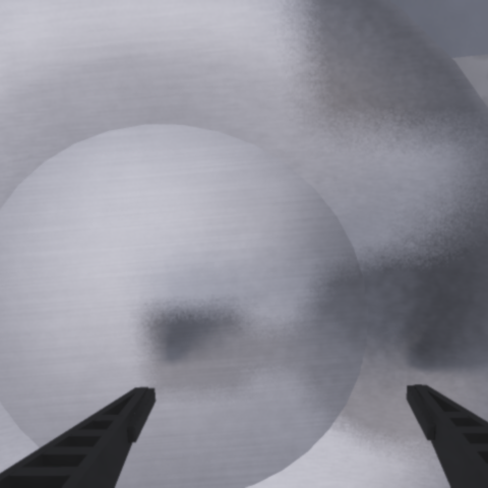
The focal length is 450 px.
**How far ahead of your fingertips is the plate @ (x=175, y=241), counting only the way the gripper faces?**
0.017 m

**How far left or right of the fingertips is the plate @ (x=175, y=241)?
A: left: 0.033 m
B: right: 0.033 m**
A

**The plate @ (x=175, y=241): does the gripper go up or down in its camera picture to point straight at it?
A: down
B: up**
B

